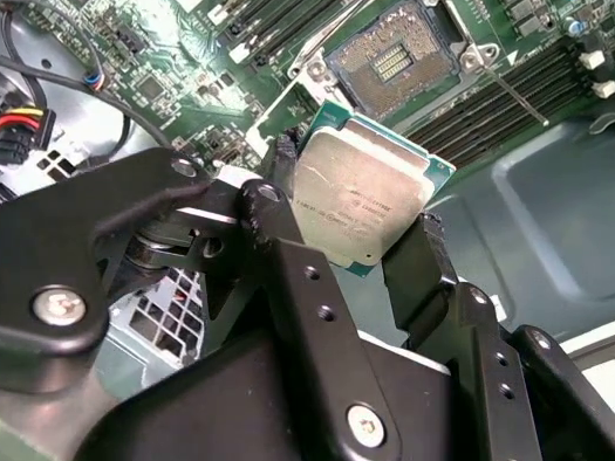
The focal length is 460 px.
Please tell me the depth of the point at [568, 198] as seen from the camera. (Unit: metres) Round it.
0.24 metres

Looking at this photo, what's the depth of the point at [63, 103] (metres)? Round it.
0.30 metres

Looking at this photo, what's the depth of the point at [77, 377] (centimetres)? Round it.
6 centimetres

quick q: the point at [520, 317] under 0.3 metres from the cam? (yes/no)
yes

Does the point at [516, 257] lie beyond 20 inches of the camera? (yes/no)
no

